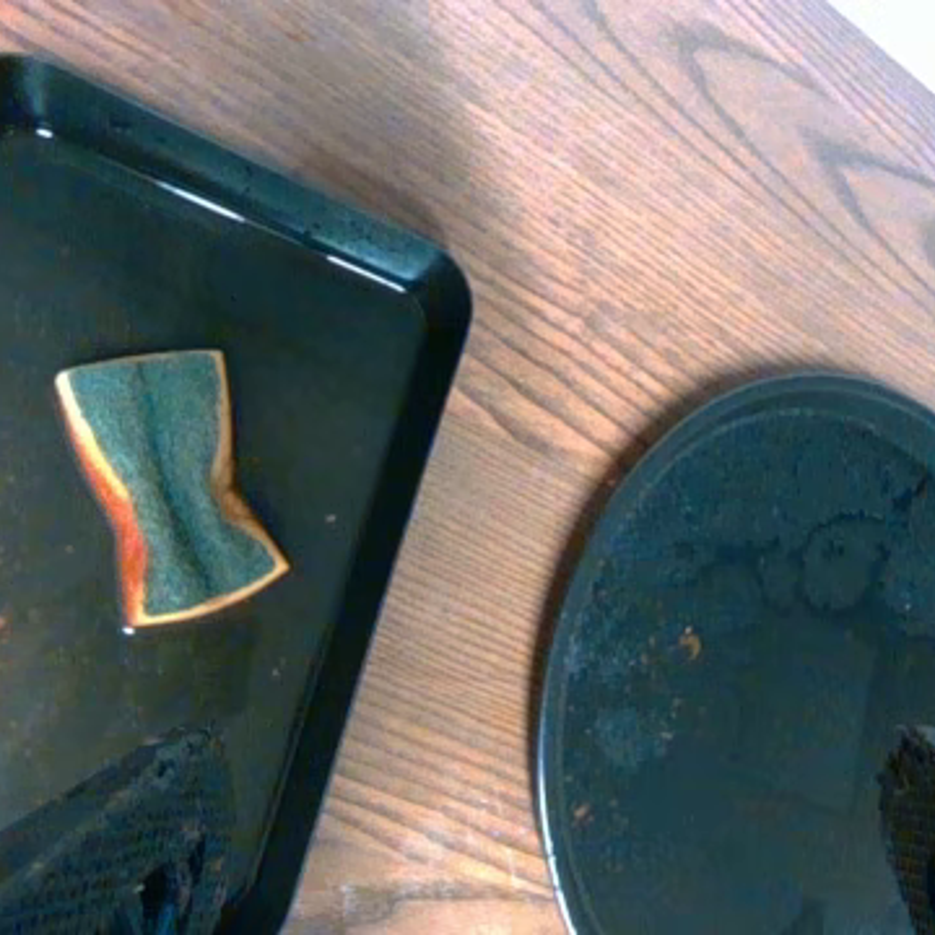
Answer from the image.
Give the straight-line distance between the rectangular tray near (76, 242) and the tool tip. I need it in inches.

11.8

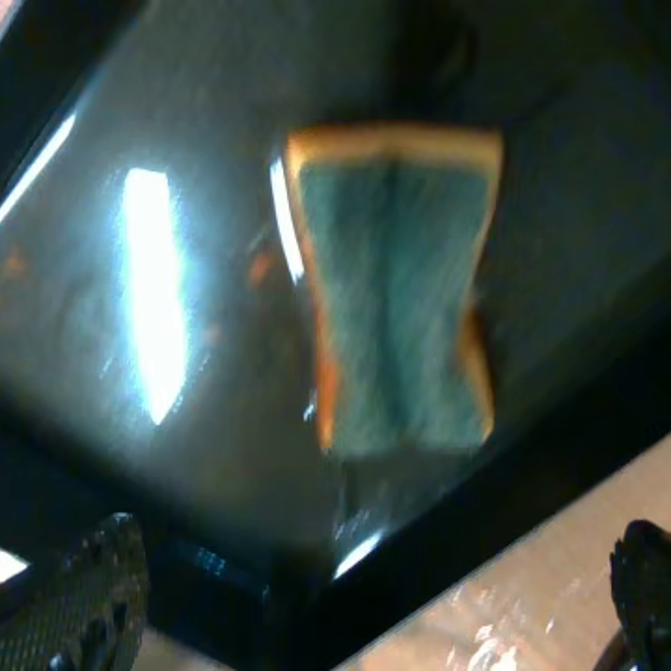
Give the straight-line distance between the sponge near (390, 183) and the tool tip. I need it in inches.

3.4

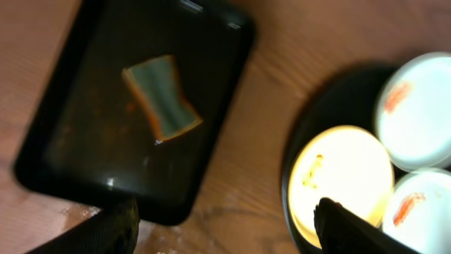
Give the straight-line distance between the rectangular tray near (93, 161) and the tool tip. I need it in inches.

9.3

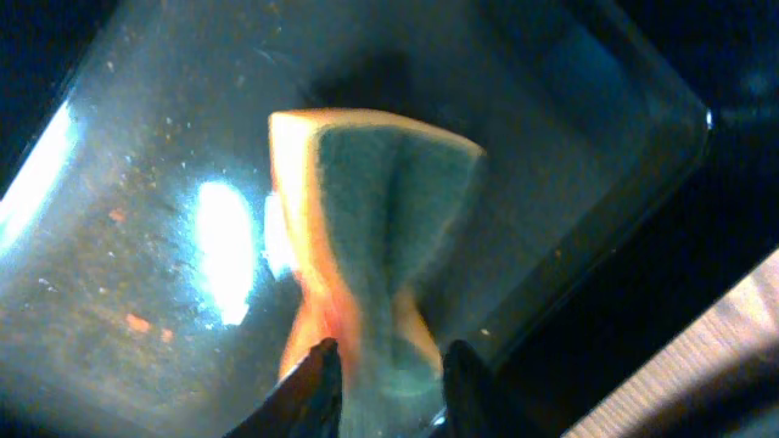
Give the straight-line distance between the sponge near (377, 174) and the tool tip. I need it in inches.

1.9

